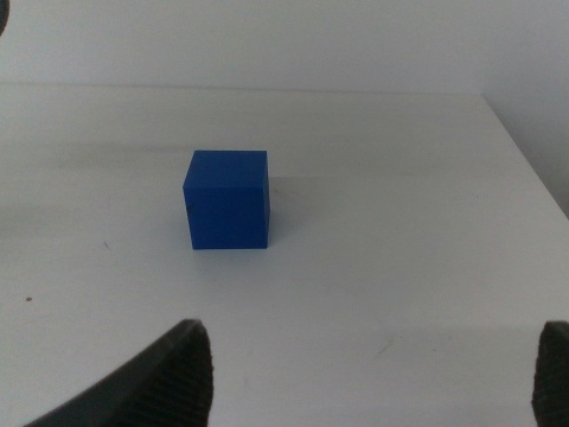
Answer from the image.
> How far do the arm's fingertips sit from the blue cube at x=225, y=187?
25 centimetres.
